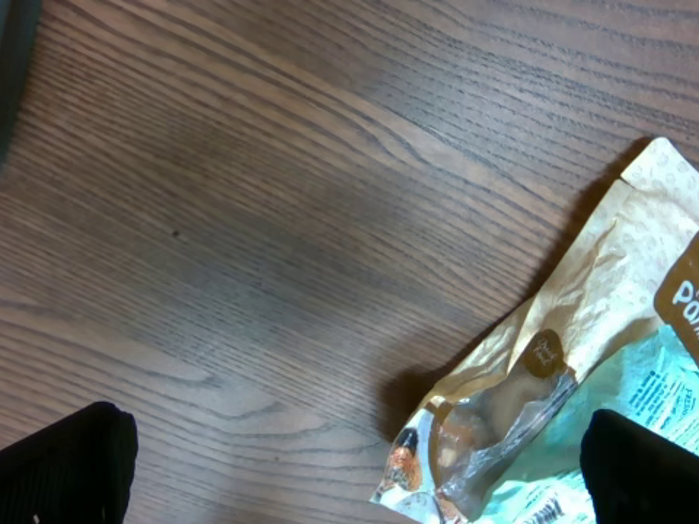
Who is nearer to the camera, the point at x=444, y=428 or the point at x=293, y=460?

point at x=444, y=428

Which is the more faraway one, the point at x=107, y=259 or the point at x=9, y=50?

point at x=107, y=259

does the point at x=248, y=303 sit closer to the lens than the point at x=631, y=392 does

no

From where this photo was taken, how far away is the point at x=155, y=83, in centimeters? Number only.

21.5

